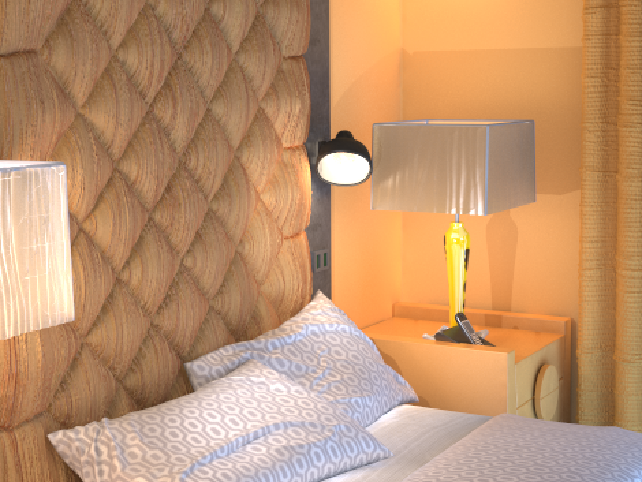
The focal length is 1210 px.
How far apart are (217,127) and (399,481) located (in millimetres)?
1123

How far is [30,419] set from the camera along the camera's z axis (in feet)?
9.58

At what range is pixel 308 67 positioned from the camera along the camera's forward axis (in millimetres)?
4060

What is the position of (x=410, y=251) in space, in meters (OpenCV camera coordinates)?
(0.36, 0.04, 4.92)

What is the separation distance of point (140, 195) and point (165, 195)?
0.11 m

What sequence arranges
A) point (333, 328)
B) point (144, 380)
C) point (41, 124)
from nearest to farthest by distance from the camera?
point (41, 124) < point (144, 380) < point (333, 328)

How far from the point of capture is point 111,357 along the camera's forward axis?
10.4 feet

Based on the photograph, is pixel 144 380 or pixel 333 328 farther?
pixel 333 328

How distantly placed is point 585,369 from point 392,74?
133 cm

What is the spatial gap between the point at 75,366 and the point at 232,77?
1.04m

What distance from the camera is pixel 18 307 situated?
83.3 inches

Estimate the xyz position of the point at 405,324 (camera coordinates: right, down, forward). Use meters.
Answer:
(0.32, 0.32, 4.73)

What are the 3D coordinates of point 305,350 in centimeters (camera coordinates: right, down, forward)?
(-5, 33, 372)

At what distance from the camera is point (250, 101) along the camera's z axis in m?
3.67

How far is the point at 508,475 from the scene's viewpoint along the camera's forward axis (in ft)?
9.87

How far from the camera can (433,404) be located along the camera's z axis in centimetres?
417

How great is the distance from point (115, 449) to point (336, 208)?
1714 millimetres

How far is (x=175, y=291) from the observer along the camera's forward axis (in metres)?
3.41

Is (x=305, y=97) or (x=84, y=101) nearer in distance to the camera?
(x=84, y=101)

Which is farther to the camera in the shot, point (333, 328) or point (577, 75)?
point (577, 75)

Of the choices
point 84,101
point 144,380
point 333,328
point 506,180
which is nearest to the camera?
point 84,101

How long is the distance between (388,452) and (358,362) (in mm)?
486

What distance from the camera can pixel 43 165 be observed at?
2151 mm
